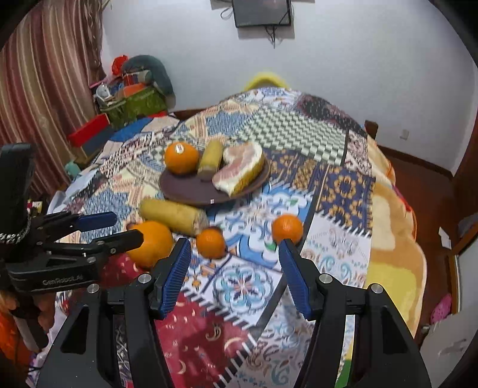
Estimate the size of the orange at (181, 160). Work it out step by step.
Real size ≈ 5.8 cm
Edge pixels: (181, 141), (181, 174)
Size in the image = 174 - 141 = 33 px
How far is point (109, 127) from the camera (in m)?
0.948
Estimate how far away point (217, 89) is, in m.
1.382
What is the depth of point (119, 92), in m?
1.179
